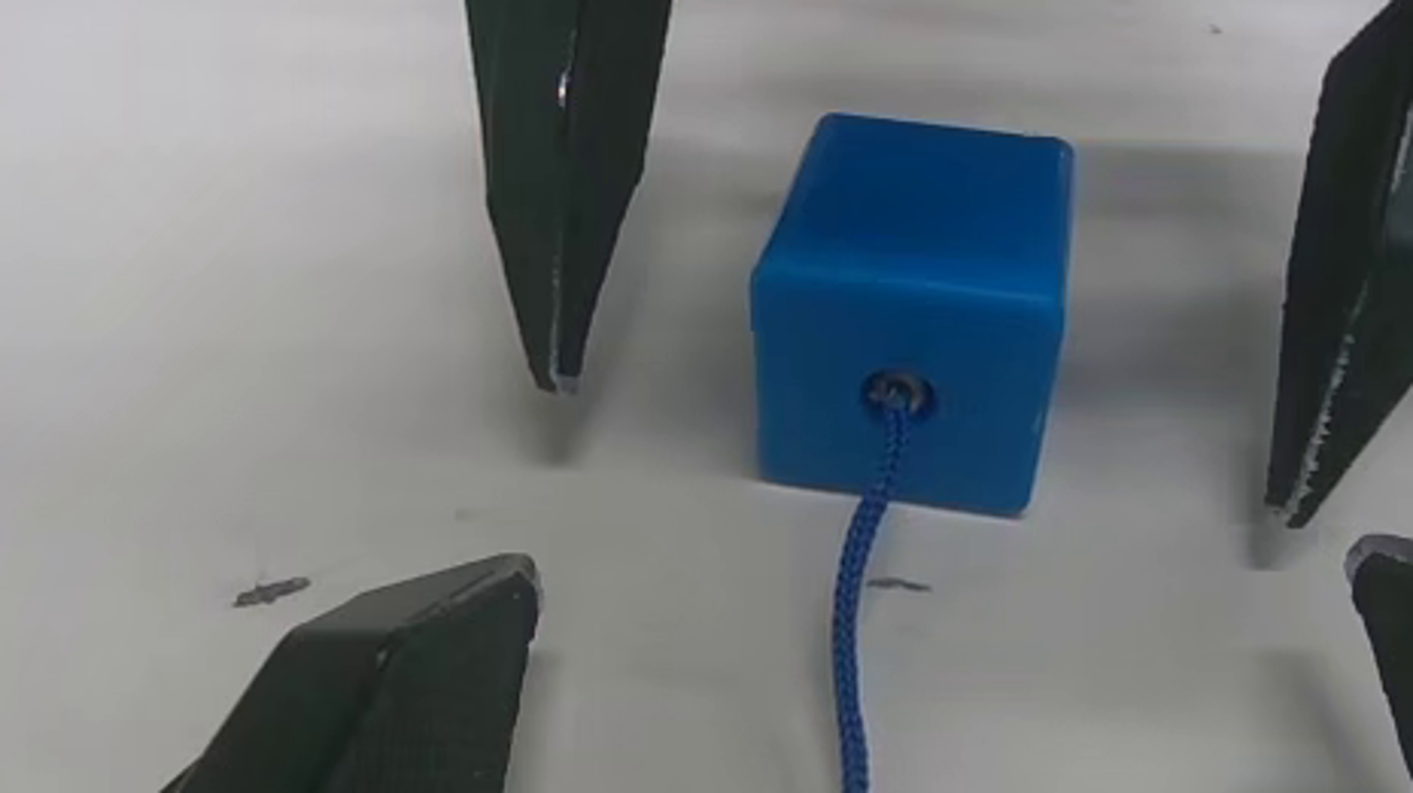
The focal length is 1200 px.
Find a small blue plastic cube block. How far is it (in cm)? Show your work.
Location: (916, 256)
Edges: (753, 296), (1061, 330)
Apparent size = √((1061 − 753)² + (330 − 296)²) = 310 px
Real size ≈ 2.9 cm
Distance = focal length × real size / apparent size = 1200 × 2.9 / 310 = 11.2 cm
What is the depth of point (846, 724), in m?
0.106
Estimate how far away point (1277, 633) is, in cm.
11.5
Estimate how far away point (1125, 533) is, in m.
0.124
